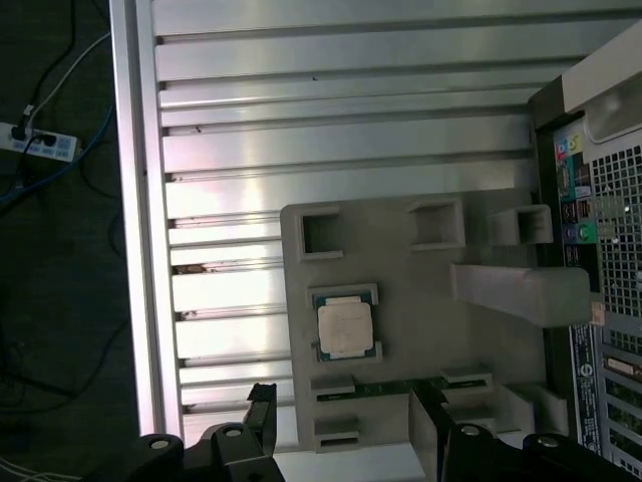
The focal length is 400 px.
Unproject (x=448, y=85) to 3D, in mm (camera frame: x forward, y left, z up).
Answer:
(346, -112, 140)

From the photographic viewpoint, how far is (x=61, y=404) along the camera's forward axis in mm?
1138

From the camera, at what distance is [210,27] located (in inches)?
13.37

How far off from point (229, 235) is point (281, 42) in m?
0.173

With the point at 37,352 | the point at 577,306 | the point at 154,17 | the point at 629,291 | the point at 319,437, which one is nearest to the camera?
the point at 577,306

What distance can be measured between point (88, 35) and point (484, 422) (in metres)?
1.379

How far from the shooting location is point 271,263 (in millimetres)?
340

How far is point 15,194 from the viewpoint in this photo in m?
1.098

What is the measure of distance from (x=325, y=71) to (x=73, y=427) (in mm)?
1270

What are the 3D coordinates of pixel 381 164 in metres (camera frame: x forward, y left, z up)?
(0.344, -0.053, 0.071)

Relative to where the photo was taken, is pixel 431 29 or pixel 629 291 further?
pixel 431 29

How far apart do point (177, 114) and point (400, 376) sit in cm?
29.3

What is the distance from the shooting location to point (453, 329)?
0.337 metres

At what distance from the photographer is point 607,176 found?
27.5 centimetres

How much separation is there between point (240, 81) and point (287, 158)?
0.256 ft

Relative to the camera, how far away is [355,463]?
1.115 feet

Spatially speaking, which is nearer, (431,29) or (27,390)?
(431,29)

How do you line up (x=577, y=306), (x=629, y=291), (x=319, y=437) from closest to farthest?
(x=577, y=306) → (x=629, y=291) → (x=319, y=437)

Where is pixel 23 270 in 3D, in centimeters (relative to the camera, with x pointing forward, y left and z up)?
(113.2, 85.8, -7.1)

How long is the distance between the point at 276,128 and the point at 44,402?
1.235 m

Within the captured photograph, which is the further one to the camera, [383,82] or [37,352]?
[37,352]

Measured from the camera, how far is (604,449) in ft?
1.074

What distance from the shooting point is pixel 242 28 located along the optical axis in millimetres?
341
